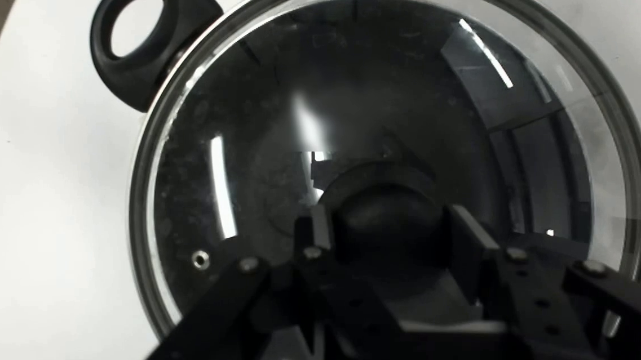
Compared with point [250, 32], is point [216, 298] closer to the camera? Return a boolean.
True

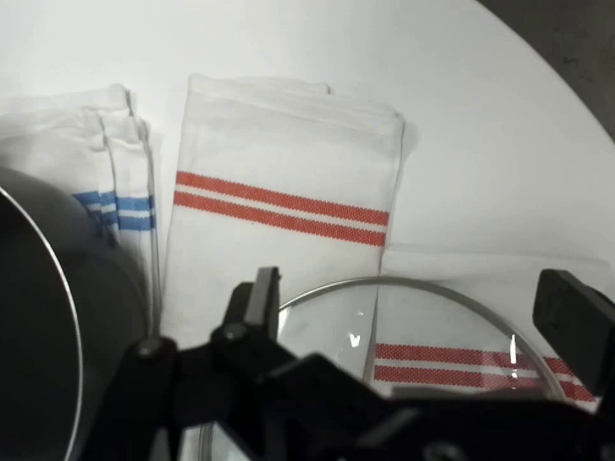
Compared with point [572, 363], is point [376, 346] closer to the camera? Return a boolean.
False

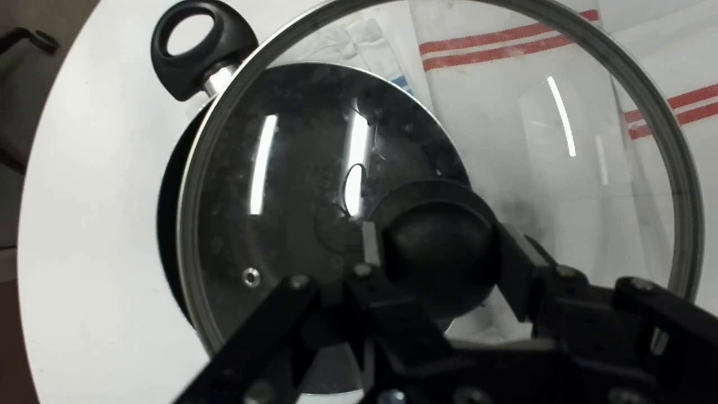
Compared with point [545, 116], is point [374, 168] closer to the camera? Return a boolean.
True

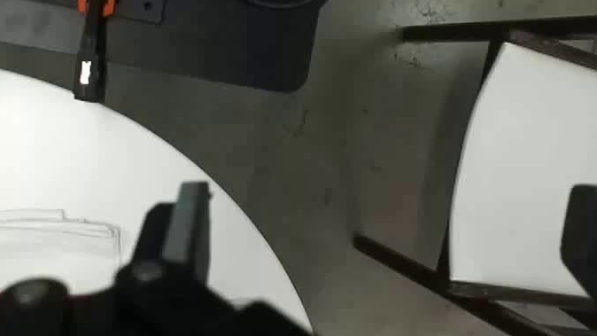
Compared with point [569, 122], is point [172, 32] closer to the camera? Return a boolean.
True

